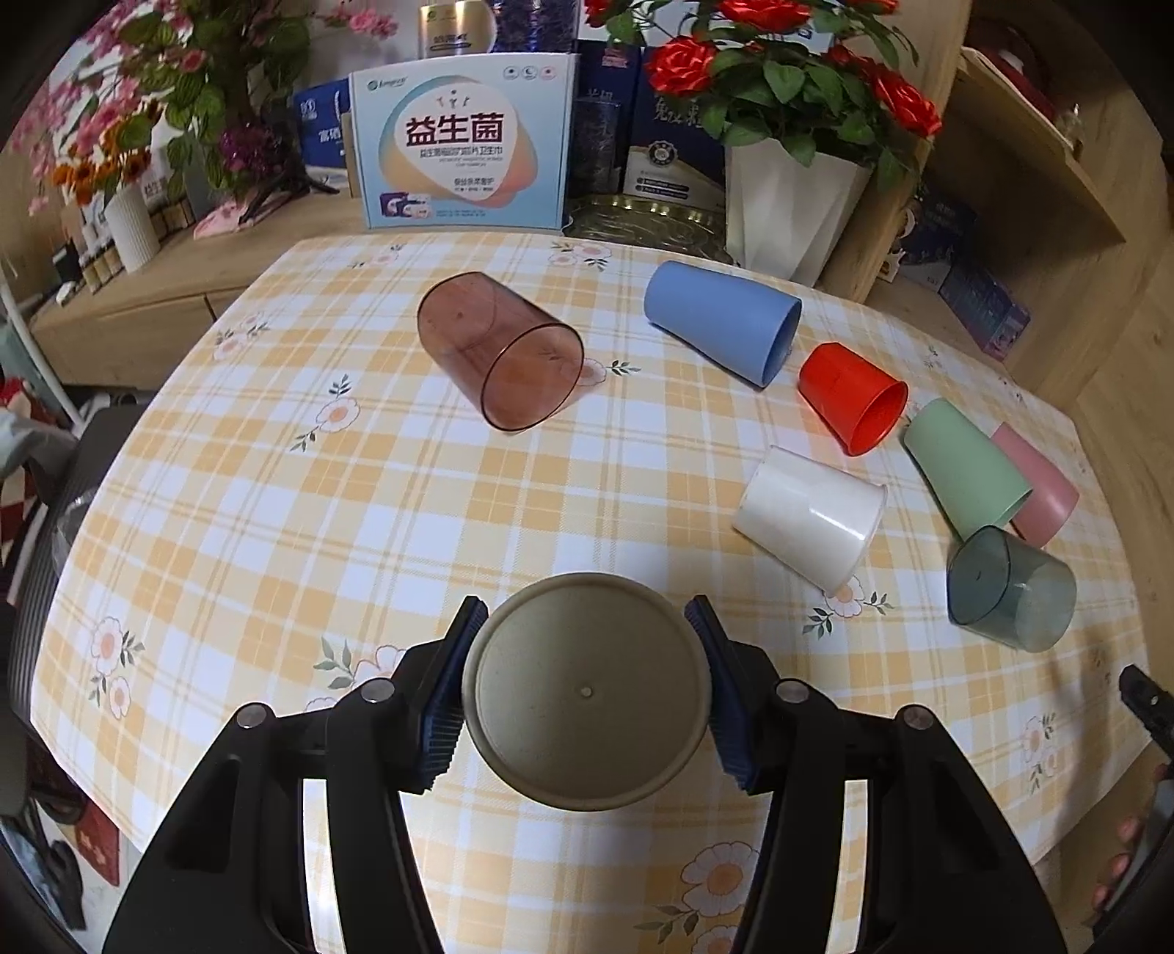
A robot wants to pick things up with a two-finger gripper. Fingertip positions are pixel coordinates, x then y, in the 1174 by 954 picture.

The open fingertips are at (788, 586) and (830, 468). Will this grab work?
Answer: Yes

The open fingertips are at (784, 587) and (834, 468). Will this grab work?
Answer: Yes

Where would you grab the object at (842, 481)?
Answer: [[743, 460], [864, 580]]

